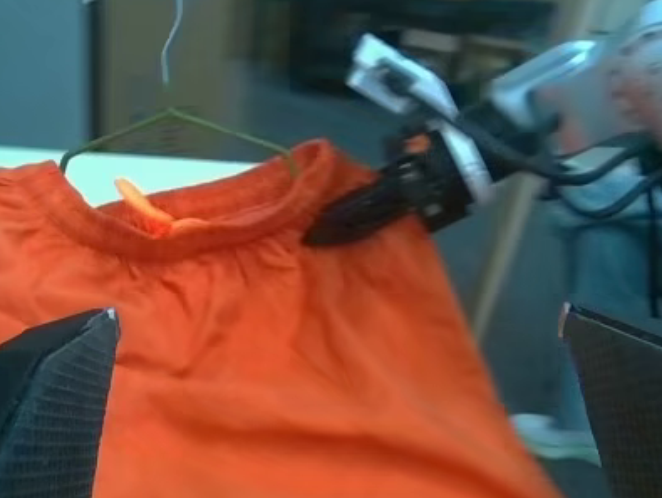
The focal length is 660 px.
what is distance of the point at (274,488) to the camera
I need it in cm.
29.7cm
From where this photo was taken, how far away is the point at (414,356)? I need it in cm.
37.1cm
Estimate the true distance between the point at (444,108) and the point at (274,488). I need it in cm.
21.7cm
